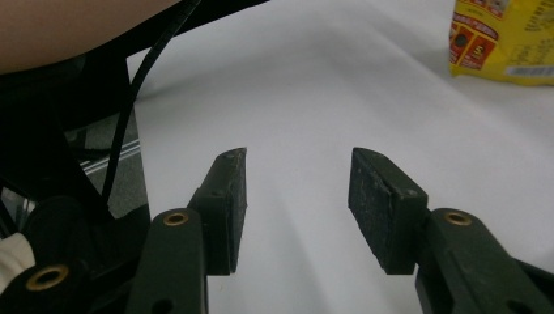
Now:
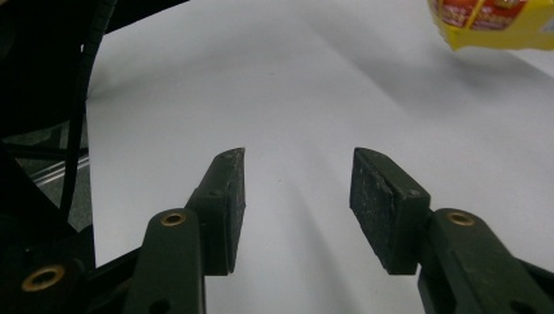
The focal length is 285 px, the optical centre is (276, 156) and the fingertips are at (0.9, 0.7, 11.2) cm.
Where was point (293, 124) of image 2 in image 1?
[302, 127]
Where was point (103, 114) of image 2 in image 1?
[148, 113]
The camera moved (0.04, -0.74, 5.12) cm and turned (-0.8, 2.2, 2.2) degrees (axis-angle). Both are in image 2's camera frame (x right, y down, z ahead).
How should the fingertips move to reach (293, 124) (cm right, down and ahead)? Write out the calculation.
Match in image 1: (302, 127)
Lens distortion: small
Without the rotation = (302, 127) rotated by (0.8, -2.2, -2.2) degrees = (290, 122)
Parallax in x = 290 − 293 = -3 px, too small to triangulate
Depth ≈ 20.2 cm
Right of the camera = (x − centre x) × depth ÷ focal length = (293 − 276) × 20.2 ÷ 285 = 1.2 cm
Down from the camera = (y − centre y) × depth ÷ focal length = (124 − 156) × 20.2 ÷ 285 = -2.3 cm
From the fingertips = (right, down, depth) − fingertips = (1.2, -2.3, 20.2) − (0.9, 0.7, 11.2) = (0.3, -3.0, 9.0) cm
Between the fingers? no
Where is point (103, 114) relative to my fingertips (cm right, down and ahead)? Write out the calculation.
Match in image 1: (148, 113)
Lens distortion: small
Without the rotation = (148, 113) rotated by (0.8, -2.2, -2.2) degrees = (133, 113)
Parallax in x = 133 − 103 = 30 px
Pixels from centre = 133 − 276 = -143 px
Depth = (focal length × move right − pixels from centre × move ahead) ÷ parallax = (285 × 0.04 − (-143) × 5.12) ÷ 30 = (11.4 − (-732.16)) ÷ 30 = 743.56 ÷ 30 = 24.8 cm
Right of the camera ≈ -15.2 cm
Down from the camera ≈ -3.7 cm
From the fingertips = (right, down, depth) − fingertips = (-15.2, -3.7, 24.8) − (0.9, 0.7, 11.2) = (-16.1, -4.4, 13.6) cm
Between the fingers? no
